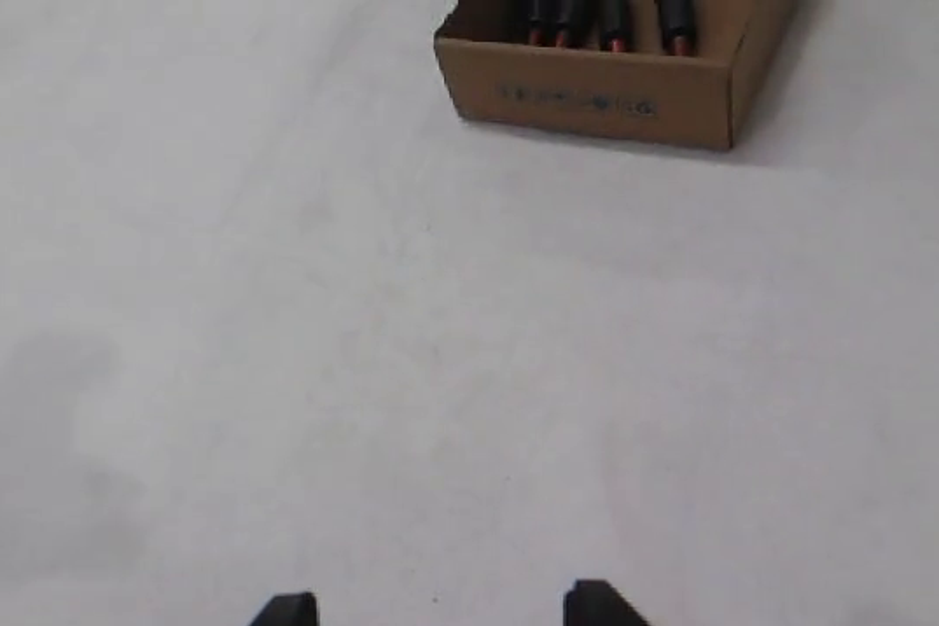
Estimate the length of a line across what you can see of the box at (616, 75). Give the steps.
Physical span ≈ 14.9 cm
Opposite edges: (443, 75), (765, 75)
Apparent span = 765 − 443 = 322 px
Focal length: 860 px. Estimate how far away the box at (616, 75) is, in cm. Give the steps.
Depth = focal length × physical span ÷ apparent span = 860 × 14.9 ÷ 322 = 39.8 cm
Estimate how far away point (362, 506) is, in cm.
35.9
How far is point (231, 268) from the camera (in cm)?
45.2
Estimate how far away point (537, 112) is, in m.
0.41
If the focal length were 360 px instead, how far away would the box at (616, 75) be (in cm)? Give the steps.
Depth = focal length × physical span ÷ apparent span = 360 × 14.9 ÷ 322 = 16.7 cm
